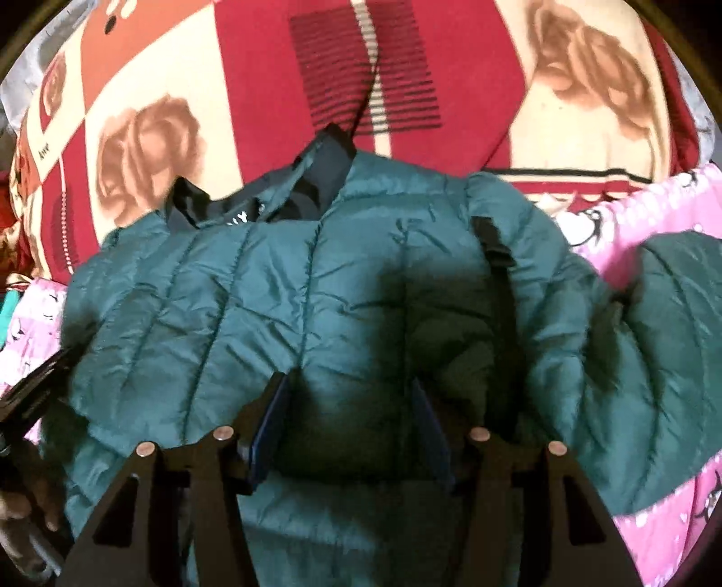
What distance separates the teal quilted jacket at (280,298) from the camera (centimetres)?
That's 14.0 centimetres.
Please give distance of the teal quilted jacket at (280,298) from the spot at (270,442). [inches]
Roughly 3.0 inches in a straight line.
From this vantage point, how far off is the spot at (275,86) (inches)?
I'd estimate 6.7 inches.
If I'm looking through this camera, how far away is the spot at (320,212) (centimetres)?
Estimated at 17.9 centimetres.
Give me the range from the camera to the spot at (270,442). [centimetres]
Somewhere near 8.3 centimetres.
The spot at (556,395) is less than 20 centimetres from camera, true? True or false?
True.
